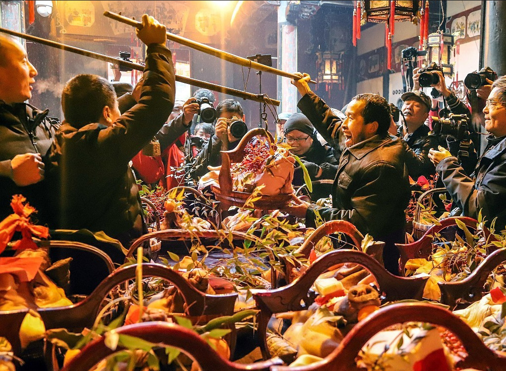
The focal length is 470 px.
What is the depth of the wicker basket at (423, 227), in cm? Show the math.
Endpoints: (439, 187), (416, 239)
True size: about 25.6 cm
Size in the image = sqrt((439 - 416)^2 + (239 - 187)^2) = 57 px
Depth = focal length * true size / size in the image = 470 * 25.6 / 57 = 211.1 cm
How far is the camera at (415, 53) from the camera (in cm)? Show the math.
Endpoints: (401, 56), (426, 51)
True size: about 19.9 cm
Size in the image = sqrt((426 - 401)^2 + (56 - 51)^2) = 25 px
Depth = focal length * true size / size in the image = 470 * 19.9 / 25 = 374.1 cm
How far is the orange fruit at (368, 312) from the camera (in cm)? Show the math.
Endpoints: (358, 320), (378, 306)
True size: about 5.8 cm
Size in the image = sqrt((378 - 358)^2 + (320 - 306)^2) = 24 px
Depth = focal length * true size / size in the image = 470 * 5.8 / 24 = 113.6 cm
